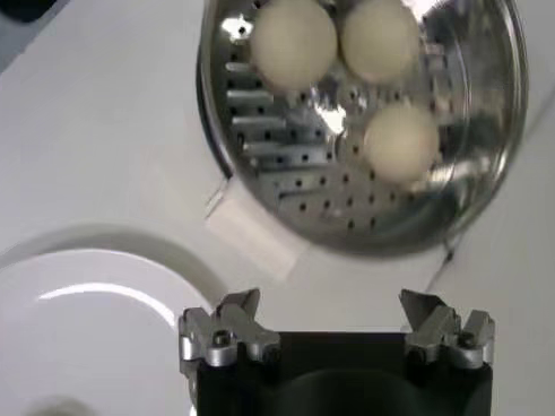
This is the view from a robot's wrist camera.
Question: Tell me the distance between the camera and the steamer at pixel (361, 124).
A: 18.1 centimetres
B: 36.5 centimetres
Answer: B: 36.5 centimetres

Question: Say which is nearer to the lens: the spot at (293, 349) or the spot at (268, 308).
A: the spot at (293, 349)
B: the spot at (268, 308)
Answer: A: the spot at (293, 349)

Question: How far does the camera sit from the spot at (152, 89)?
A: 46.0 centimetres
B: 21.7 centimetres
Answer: A: 46.0 centimetres

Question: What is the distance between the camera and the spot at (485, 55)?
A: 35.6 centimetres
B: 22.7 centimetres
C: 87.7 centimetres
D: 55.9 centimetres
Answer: A: 35.6 centimetres

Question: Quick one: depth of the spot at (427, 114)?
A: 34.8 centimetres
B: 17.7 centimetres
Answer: A: 34.8 centimetres

